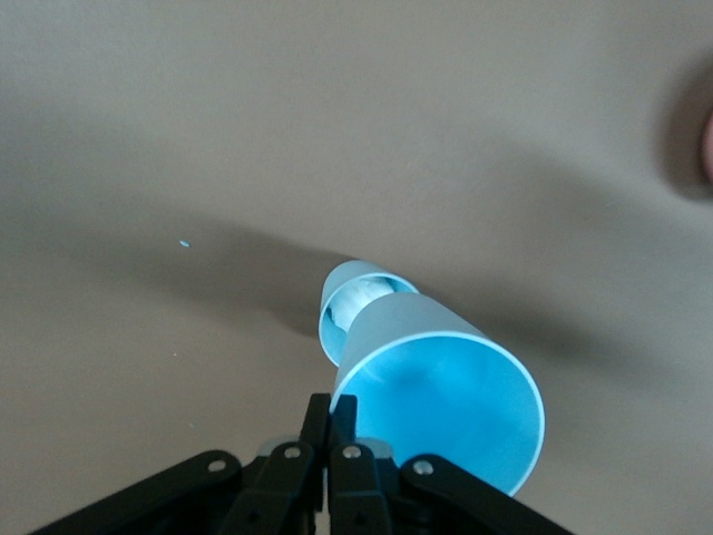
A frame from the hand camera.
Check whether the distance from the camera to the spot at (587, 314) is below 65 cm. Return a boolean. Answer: true
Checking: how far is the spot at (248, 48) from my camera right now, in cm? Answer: 31.1 cm
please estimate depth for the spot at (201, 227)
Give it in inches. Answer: 13.3 in
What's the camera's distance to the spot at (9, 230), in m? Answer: 0.316 m
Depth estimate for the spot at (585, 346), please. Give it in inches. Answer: 16.8 in
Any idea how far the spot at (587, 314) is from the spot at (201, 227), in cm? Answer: 36.3 cm
